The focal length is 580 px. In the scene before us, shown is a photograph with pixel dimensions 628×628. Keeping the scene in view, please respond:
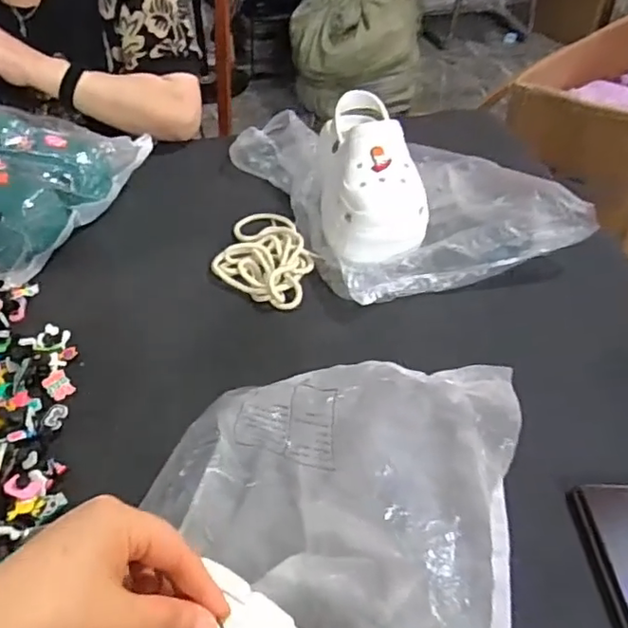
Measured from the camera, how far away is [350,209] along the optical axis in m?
0.631

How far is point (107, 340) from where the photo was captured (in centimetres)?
58.3

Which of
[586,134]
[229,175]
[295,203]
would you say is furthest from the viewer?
[586,134]

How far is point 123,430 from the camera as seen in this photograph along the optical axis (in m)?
0.501

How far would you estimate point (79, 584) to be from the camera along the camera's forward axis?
0.230 meters

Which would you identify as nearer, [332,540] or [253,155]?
[332,540]

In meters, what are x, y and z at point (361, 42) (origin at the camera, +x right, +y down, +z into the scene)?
(0.173, -1.029, 2.231)

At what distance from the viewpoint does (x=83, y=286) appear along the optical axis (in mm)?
650

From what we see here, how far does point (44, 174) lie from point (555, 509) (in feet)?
2.046

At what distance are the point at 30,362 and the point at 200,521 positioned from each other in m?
0.231

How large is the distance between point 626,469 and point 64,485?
527mm

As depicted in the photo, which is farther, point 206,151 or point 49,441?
point 206,151

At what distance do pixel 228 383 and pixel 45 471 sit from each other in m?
0.176

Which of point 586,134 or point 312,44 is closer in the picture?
point 586,134

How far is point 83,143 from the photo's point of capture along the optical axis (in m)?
0.703

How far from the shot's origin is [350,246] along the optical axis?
0.623m

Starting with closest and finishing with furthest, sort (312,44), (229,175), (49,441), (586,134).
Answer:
(49,441) → (229,175) → (586,134) → (312,44)

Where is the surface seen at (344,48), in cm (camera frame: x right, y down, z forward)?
(11.0, -101.5, 224.6)

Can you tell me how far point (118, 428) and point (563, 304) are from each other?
469mm

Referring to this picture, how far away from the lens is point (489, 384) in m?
0.325

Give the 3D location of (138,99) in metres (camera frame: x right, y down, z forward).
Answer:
(-0.254, -0.310, 0.807)

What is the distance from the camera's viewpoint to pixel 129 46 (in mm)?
814

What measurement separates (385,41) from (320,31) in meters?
0.263
